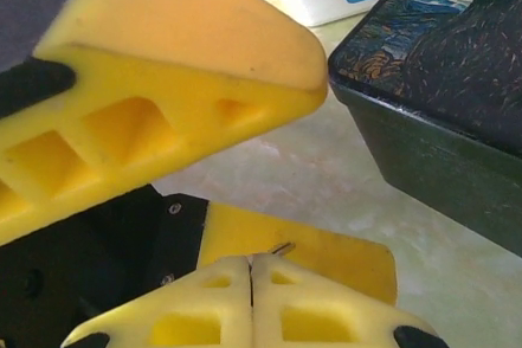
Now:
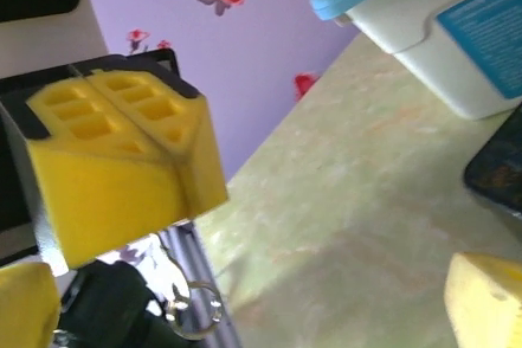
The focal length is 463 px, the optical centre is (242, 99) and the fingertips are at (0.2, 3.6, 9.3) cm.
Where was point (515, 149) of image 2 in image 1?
[393, 34]
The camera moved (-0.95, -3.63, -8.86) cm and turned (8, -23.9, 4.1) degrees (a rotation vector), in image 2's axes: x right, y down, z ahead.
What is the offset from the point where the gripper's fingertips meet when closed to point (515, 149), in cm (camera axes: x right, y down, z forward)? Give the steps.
Same point in image 1: (393, 34)
Lens distortion: small
Corrected for the turn = (393, 34) rotated by (-8, 23.9, -4.1) degrees = (649, 70)
Shift in x = 649 - 515 = 134 px
Pixels from centre = 649 - 242 = 407 px
Depth = (focal length * move right - pixels from centre * move ahead) / shift = (463 * (-0.95) - 407 * (-8.86)) / 134 = (-439.85 - (-3606.02)) / 134 = 3166.17 / 134 = 23.6 cm
Right of the camera = (x - centre x) * depth / focal length = (515 - 242) * 23.6 / 463 = 13.9 cm
Down from the camera = (y - centre y) * depth / focal length = (149 - 99) * 23.6 / 463 = 2.5 cm
From the fingertips = (right, down, depth) - fingertips = (13.9, 2.5, 23.6) - (0.2, 3.6, 9.3) = (13.7, -1.1, 14.3) cm
Is that point where the fingertips would close? no
